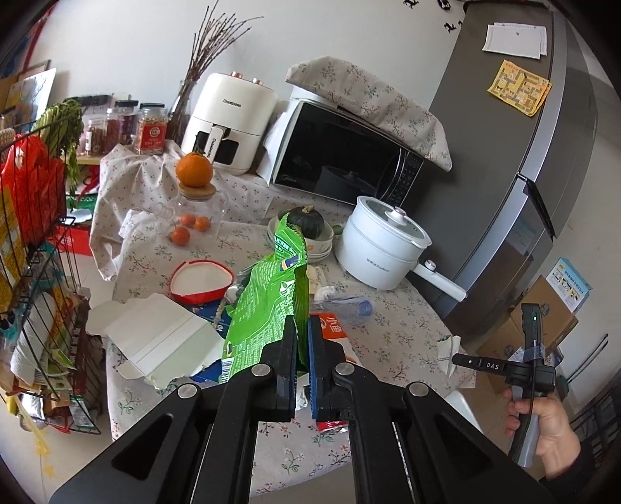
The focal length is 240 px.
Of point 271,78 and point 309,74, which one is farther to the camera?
point 271,78

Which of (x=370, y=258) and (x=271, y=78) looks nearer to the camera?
(x=370, y=258)

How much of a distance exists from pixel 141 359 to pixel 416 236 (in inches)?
24.89

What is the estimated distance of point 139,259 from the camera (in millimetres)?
390

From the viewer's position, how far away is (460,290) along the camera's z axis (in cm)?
60.6

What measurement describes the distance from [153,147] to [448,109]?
3.713 feet

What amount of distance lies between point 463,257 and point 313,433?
73.0cm

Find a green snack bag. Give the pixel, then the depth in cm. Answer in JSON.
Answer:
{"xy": [268, 310], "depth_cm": 14.0}

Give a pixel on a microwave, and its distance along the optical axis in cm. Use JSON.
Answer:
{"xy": [342, 159], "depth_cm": 62.7}

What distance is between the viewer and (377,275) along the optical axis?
1.920ft

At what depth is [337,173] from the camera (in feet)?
2.143

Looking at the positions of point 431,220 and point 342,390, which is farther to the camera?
point 431,220

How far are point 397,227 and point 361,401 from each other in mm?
561

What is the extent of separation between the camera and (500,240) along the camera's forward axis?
0.559 meters

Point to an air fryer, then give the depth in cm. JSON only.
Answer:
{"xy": [229, 120], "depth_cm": 54.7}

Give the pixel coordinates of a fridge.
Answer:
(524,155)

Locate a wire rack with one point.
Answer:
(39,271)

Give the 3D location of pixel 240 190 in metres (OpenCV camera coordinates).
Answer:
(-0.181, -0.204, 0.643)

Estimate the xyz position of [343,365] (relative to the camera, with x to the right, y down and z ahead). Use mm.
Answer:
(14, 37, 80)

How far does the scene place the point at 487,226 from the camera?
607mm

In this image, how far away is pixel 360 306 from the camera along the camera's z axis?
0.483 meters

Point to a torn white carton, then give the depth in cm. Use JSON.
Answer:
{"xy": [155, 341], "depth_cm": 25.8}

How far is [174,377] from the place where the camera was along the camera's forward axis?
23.6 centimetres
